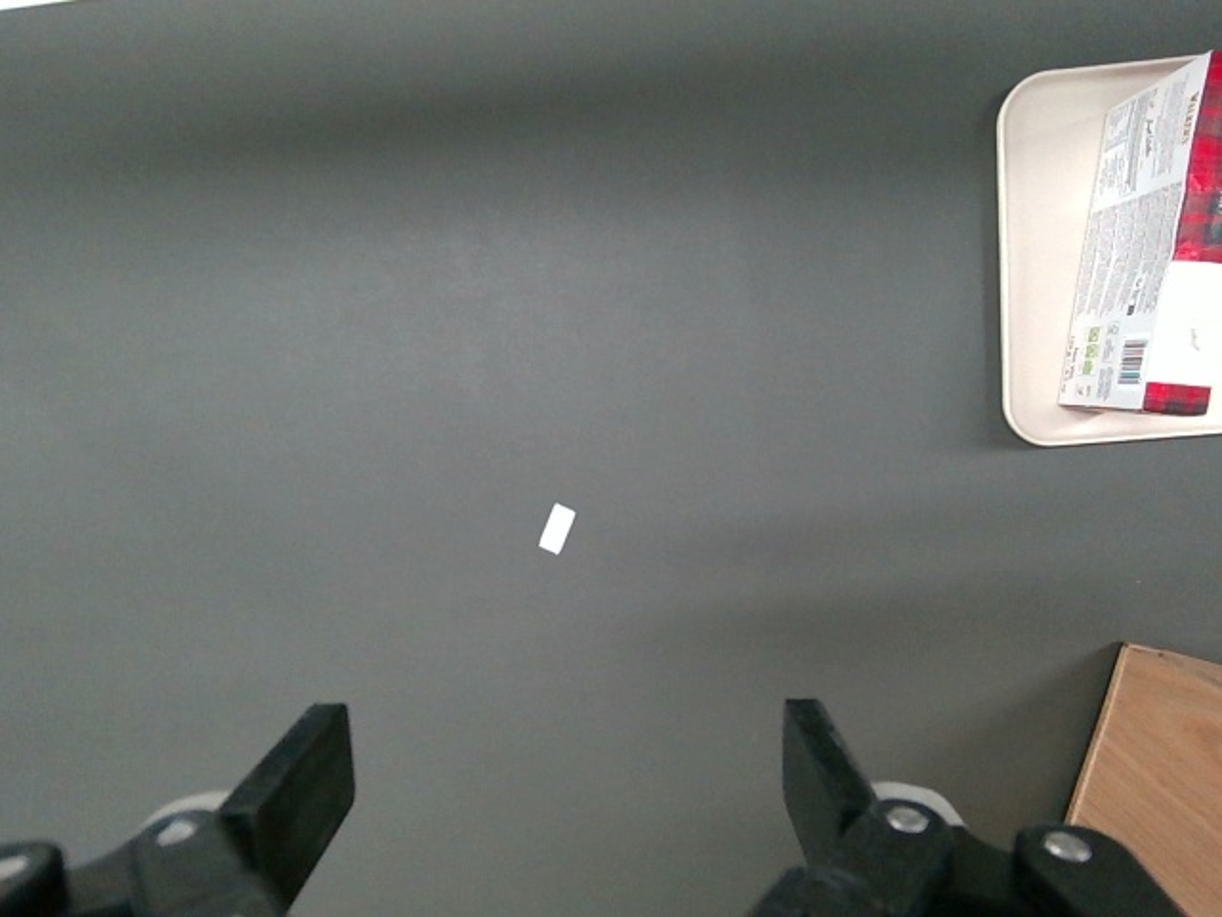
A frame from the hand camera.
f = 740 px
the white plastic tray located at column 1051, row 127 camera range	0.518 metres
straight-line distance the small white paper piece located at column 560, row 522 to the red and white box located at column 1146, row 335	0.410 metres
